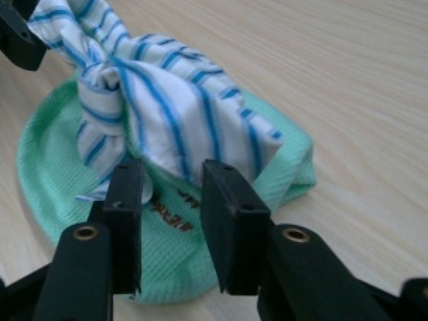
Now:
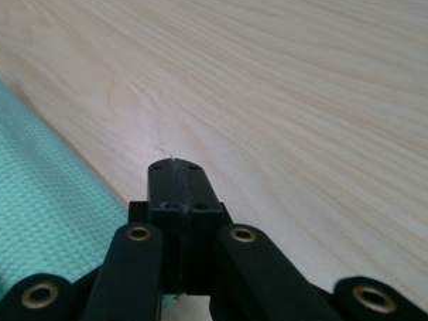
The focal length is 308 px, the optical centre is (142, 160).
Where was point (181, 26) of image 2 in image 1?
[273, 33]
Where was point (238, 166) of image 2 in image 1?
[333, 142]
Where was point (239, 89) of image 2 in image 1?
[330, 85]
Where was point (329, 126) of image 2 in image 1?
[415, 118]
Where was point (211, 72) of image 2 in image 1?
[303, 71]
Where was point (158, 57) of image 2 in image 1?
[255, 56]
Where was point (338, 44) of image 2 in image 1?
[421, 53]
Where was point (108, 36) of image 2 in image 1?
[208, 38]
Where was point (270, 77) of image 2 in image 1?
[357, 77]
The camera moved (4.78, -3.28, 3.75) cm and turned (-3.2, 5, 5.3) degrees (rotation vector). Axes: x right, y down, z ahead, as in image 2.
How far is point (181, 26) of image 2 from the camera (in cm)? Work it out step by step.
Match in image 1: (273, 33)
Lens distortion: small
Without the rotation = (273, 33) rotated by (3.2, -5, -5.3) degrees = (232, 6)
Parallax in x = 232 − 181 = 51 px
Pixels from centre = 232 − 142 = 90 px
Depth = (focal length × move right − pixels from centre × move ahead) / parallax = (308 × 4.78 − 90 × 3.75) / 51 = (1472.24 − 337.5) / 51 = 1134.74 / 51 = 22.2 cm
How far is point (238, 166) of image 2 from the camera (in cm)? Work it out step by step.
Match in image 1: (333, 142)
Lens distortion: small
Without the rotation = (333, 142) rotated by (3.2, -5, -5.3) degrees = (296, 110)
Parallax in x = 296 − 238 = 58 px
Pixels from centre = 296 − 142 = 154 px
Depth = (focal length × move right − pixels from centre × move ahead) / parallax = (308 × 4.78 − 154 × 3.75) / 58 = (1472.24 − 577.5) / 58 = 894.74 / 58 = 15.4 cm
